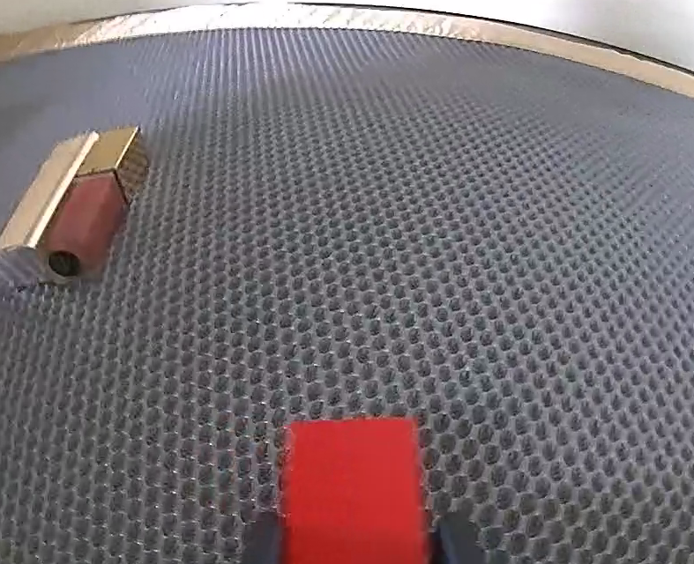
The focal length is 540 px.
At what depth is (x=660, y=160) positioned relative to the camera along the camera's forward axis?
268 millimetres

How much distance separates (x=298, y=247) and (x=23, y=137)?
253 mm

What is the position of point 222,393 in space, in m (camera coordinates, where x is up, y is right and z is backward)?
(-0.035, -0.040, -0.169)

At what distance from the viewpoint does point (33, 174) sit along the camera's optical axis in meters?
0.288

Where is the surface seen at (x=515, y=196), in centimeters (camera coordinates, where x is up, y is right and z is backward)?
(4.1, 7.5, -23.7)

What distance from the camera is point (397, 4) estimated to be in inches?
18.27

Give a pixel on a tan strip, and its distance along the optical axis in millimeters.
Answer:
(622, 61), 375 millimeters

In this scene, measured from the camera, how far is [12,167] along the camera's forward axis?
0.981ft

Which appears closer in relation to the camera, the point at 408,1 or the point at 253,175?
the point at 253,175

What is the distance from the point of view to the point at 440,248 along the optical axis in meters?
0.212

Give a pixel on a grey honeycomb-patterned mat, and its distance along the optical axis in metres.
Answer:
(538, 250), 0.211 metres

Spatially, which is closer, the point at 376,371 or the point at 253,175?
the point at 376,371

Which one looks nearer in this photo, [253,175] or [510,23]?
[253,175]

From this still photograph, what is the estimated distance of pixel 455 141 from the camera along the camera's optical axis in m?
0.270

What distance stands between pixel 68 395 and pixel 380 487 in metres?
0.122

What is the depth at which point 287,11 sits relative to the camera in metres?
0.439

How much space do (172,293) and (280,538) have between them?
4.86 inches

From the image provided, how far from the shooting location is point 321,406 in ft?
0.545

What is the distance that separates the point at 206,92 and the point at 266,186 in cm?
12.5
